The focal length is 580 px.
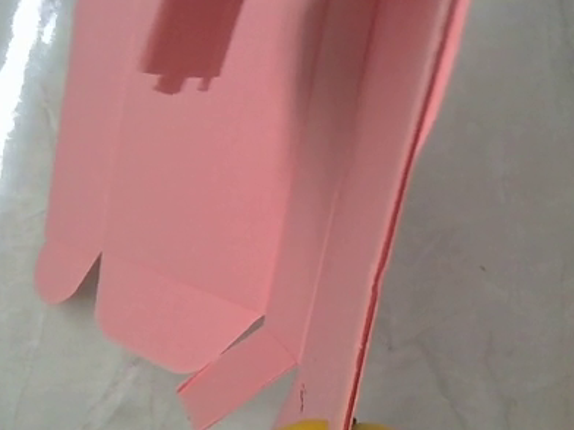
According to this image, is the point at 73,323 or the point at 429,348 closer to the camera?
the point at 73,323

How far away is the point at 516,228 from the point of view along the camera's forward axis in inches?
13.73

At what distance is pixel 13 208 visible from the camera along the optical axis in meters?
0.314

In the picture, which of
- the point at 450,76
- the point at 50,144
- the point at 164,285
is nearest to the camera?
the point at 164,285

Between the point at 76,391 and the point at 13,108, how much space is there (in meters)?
0.155

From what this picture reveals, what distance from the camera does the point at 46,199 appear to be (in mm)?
317

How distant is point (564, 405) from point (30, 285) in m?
0.315

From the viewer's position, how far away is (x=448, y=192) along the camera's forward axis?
34.7cm

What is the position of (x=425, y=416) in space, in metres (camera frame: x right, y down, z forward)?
(0.080, 0.117, 0.324)

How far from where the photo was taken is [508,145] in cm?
35.7

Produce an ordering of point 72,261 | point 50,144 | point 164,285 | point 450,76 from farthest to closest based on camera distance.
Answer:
point 450,76 → point 50,144 → point 72,261 → point 164,285

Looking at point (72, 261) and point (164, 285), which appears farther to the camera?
point (72, 261)

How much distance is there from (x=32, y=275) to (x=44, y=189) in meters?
0.046

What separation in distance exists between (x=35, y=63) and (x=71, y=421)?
0.194 metres

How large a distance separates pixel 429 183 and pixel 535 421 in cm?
15.8

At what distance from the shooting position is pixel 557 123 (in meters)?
0.364

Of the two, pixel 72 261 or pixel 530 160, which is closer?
pixel 72 261

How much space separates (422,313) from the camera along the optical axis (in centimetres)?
33.3

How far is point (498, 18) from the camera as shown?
370 mm

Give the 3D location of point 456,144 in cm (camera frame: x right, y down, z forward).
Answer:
(10.5, -4.4, 35.3)

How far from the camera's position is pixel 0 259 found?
309 mm

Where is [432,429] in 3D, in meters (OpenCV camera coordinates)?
(0.084, 0.125, 0.323)

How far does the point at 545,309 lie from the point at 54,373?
284 millimetres
